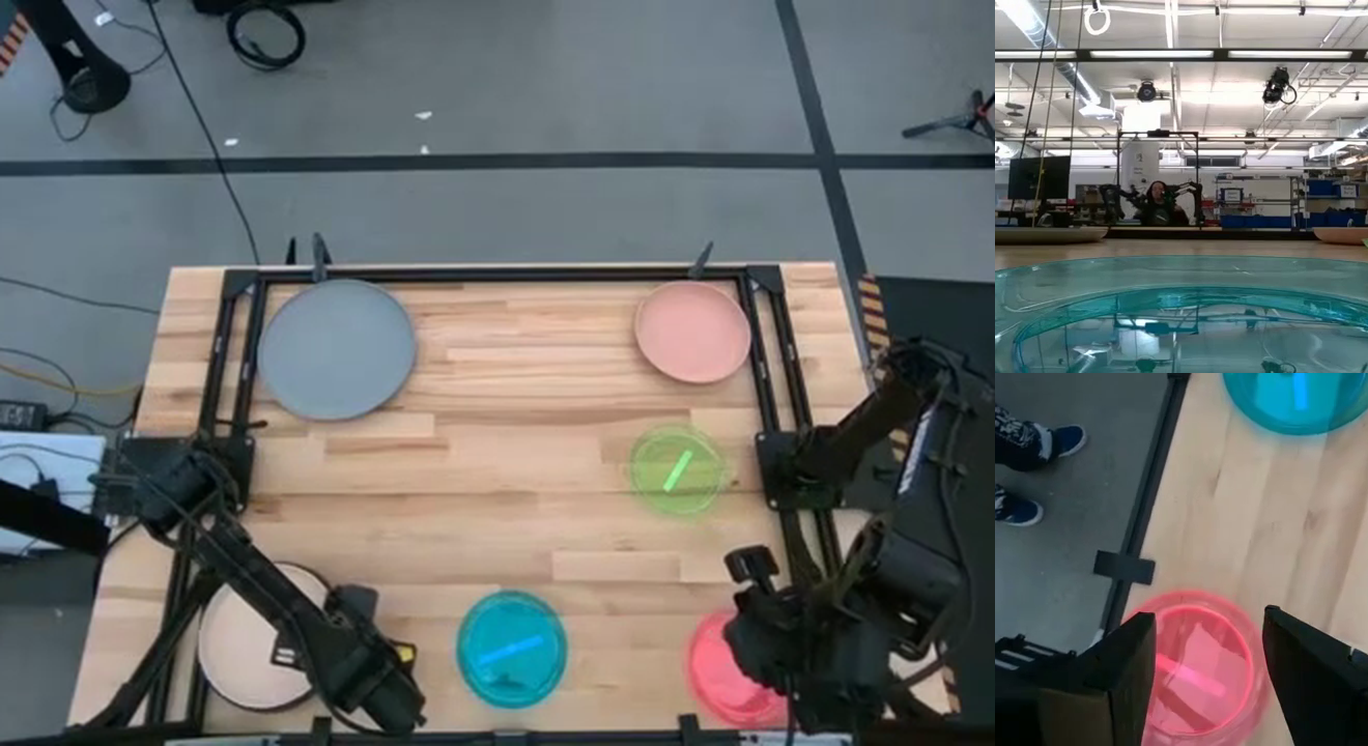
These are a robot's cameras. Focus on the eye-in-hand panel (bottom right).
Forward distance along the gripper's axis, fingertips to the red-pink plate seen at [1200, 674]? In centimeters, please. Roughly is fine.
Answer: 17 cm
